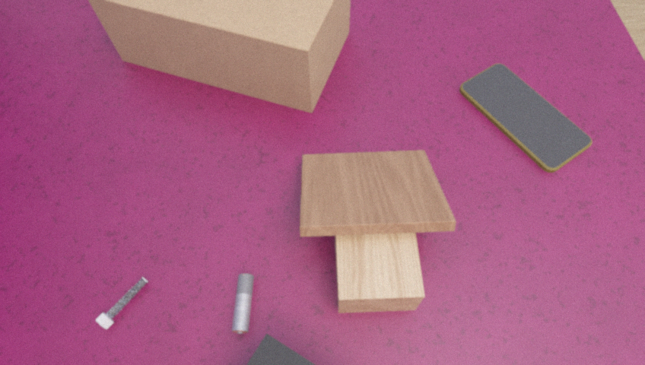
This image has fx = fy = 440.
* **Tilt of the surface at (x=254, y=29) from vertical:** 90°
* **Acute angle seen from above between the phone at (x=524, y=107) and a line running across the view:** 56°
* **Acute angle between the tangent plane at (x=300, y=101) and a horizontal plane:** 90°
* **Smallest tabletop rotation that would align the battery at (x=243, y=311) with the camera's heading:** 4°
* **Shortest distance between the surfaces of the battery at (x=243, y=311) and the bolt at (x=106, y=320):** 0.083m
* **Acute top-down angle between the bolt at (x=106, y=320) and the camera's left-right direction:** 52°
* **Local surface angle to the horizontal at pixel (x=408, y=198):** 29°
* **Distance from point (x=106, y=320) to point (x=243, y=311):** 0.120m
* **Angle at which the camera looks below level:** 61°
